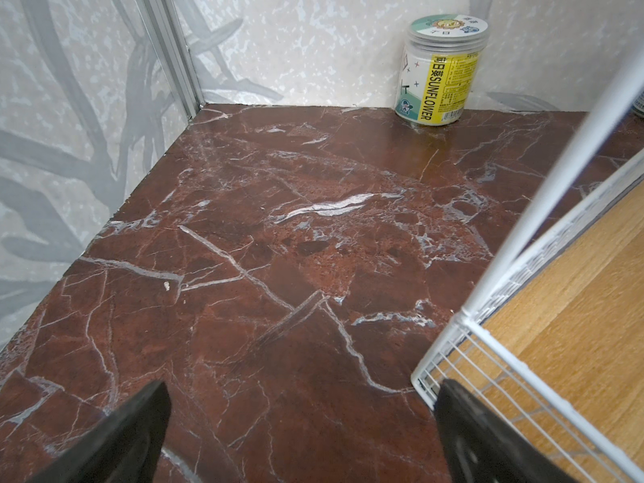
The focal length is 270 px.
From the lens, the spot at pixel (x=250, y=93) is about 41 centimetres away.
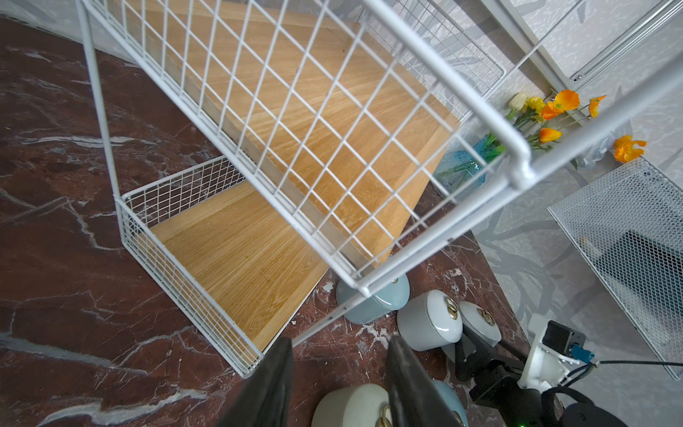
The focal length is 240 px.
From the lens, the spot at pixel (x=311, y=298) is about 36 centimetres away.
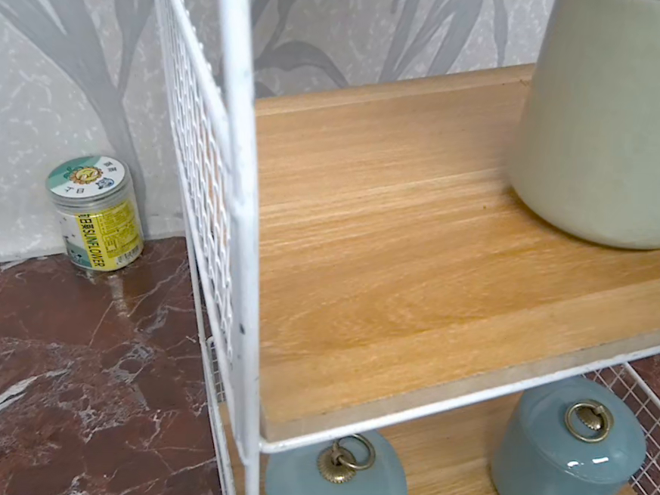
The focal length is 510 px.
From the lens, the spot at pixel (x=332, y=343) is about 15 centimetres away.
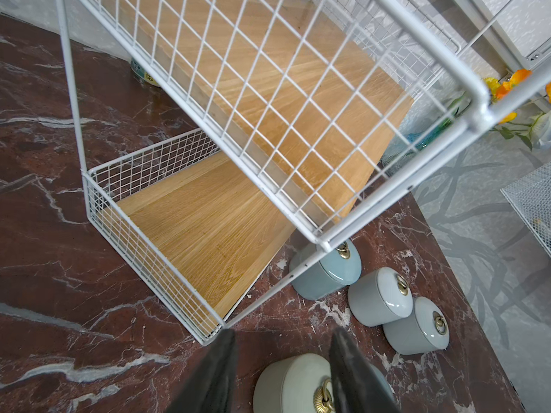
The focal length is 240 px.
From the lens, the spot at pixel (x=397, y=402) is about 36 centimetres away.
